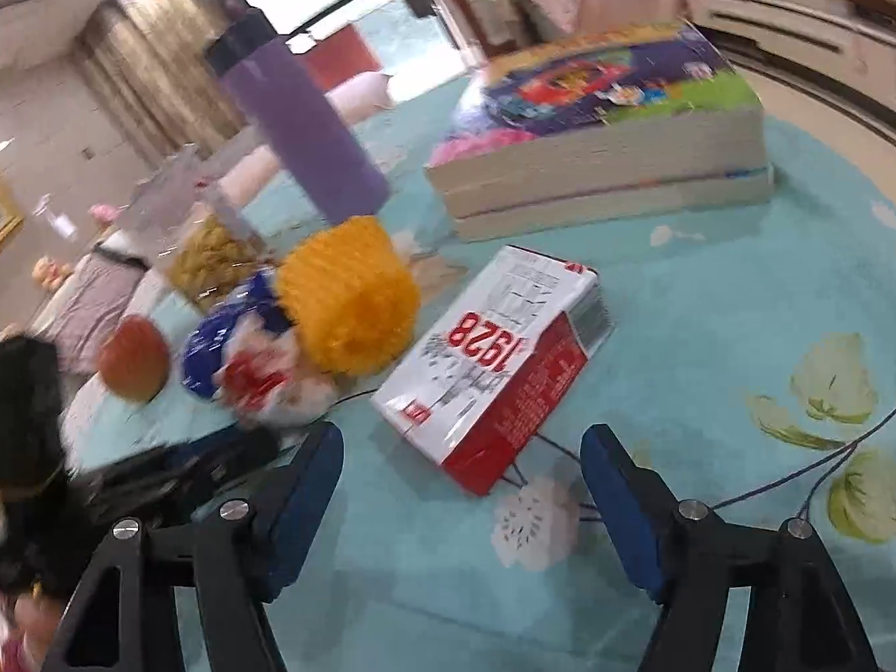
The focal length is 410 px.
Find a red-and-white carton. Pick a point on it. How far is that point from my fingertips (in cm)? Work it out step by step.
Where the fingertips would meet: at (460, 434), depth: about 12.9 cm
Red-and-white carton: at (502, 363), depth: about 12.4 cm
Forward = object depth - fingertip depth = 12.4 - 12.9 = -0.5 cm
Right of the fingertips: about 1.3 cm
Down from the fingertips: about -2.4 cm
Total distance = sqrt(forward^2 + right^2 + down^2) = sqrt((-0.5)^2 + 1.3^2 + (-2.4)^2) = 2.8 cm
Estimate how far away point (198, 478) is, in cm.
13.3
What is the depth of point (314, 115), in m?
0.26
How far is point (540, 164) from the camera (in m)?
0.18
